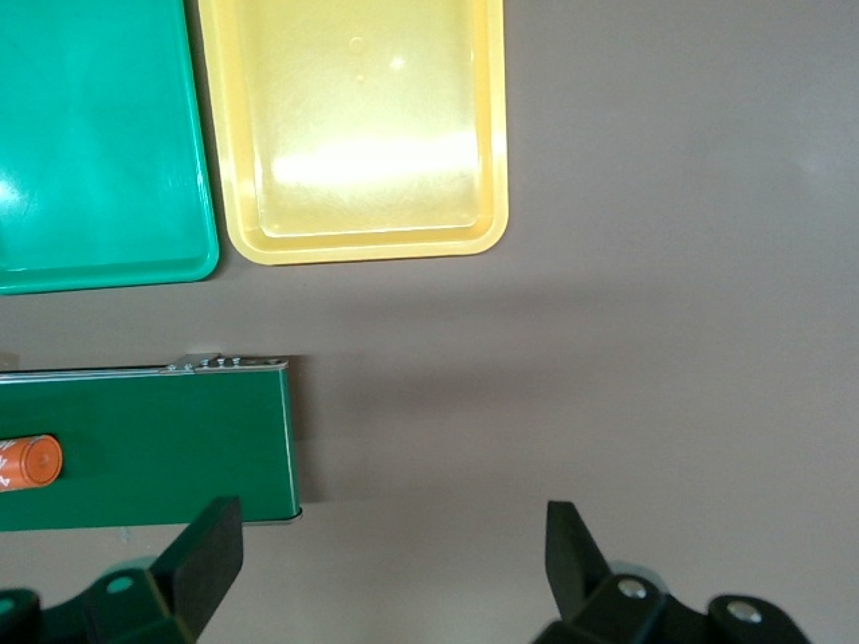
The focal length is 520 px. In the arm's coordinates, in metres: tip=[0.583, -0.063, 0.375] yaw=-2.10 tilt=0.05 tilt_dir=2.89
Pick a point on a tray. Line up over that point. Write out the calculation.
Tray: at (359, 108)
Spot straight below the gripper: (413, 323)
Error right in the picture ≈ -0.048 m
Error up in the picture ≈ 0.209 m
Picture right, in the arm's axes = (cos(yaw), sin(yaw)) = (cos(-2.10), sin(-2.10)) = (-0.505, -0.863)
Picture up, in the arm's axes = (-sin(yaw), cos(yaw)) = (0.863, -0.505)
Move = error right × picture right + error up × picture up = -0.048 × (-0.505, -0.863) + 0.209 × (0.863, -0.505) = (0.205, -0.064) m
Goal = tip + move = (0.583, -0.063) + (0.205, -0.064) = (0.788, -0.127) m
Distance to move = √(0.205² + (-0.064)²) = 0.215 m
Already lined up (within 0.02 m)? 0.215 ≥ 0.02, so no
